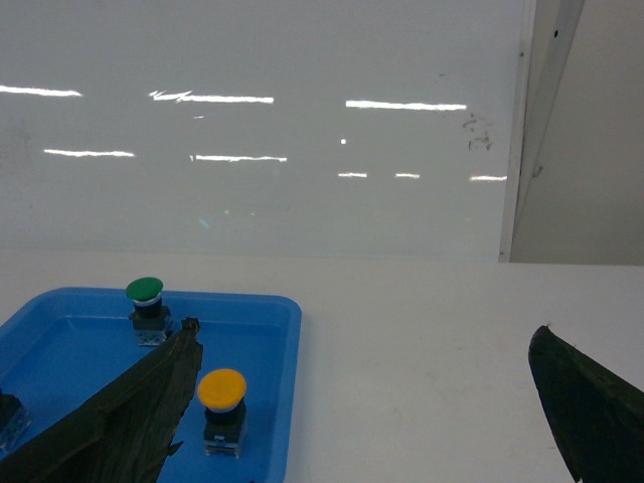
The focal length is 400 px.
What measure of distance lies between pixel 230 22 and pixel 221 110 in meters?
0.125

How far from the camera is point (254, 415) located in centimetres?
38.9

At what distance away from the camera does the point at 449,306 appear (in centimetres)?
56.0

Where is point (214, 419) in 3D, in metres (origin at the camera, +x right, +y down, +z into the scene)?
(-0.093, 0.138, 0.328)

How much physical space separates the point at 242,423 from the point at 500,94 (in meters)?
0.601

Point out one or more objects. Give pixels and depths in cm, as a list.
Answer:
- tray (82, 352): 45.0 cm

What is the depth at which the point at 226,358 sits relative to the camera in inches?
17.68

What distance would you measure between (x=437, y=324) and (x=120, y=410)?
1.619 feet

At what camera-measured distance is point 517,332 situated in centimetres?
51.8

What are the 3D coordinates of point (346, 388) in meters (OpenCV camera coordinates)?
(0.020, 0.147, 0.427)

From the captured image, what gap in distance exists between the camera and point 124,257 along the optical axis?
0.639 meters

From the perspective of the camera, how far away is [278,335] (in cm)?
48.6

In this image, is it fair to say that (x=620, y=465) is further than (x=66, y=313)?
No

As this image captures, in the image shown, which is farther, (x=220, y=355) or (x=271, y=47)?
(x=271, y=47)

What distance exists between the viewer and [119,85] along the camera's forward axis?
60.5 cm

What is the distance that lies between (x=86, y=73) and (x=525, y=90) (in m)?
0.677

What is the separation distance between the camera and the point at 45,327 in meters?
0.478

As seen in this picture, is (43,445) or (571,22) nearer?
(43,445)
